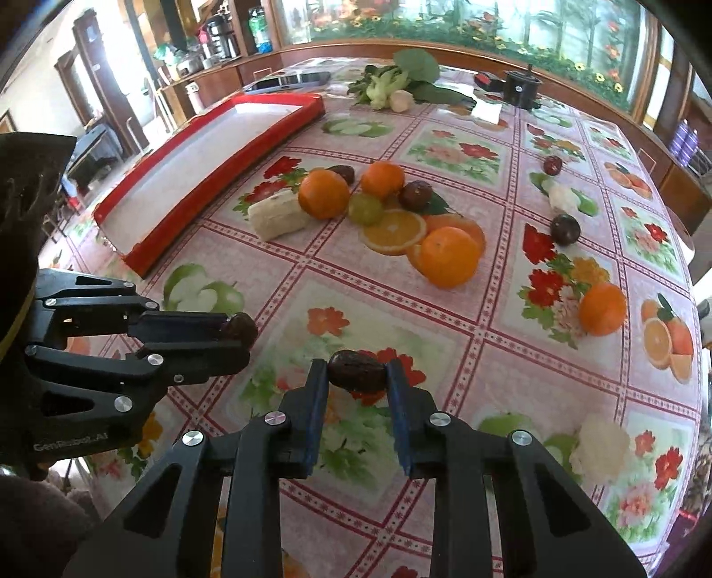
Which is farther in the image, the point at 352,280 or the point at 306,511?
the point at 352,280

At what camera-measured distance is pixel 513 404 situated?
0.123m

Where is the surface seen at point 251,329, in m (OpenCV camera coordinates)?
(-0.053, 0.017, 0.135)

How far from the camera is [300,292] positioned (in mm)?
170

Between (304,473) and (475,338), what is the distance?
0.119m

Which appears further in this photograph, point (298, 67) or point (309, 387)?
point (298, 67)

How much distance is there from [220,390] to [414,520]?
0.128 metres

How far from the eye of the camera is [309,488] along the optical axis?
0.111 meters

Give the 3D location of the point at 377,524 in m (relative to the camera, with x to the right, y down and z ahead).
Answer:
(0.012, 0.111, 0.098)

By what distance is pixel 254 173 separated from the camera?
0.813ft

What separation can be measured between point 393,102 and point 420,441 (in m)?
0.355

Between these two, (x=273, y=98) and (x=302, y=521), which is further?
(x=273, y=98)

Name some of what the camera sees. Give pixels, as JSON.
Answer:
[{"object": "small orange", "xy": [601, 308]}]

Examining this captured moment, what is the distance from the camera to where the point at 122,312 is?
104 mm

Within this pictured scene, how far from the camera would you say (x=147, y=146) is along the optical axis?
2.302 metres

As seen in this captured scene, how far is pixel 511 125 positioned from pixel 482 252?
0.261 metres

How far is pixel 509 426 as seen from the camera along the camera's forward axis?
11.8cm

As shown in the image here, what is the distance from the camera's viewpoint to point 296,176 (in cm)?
23.4
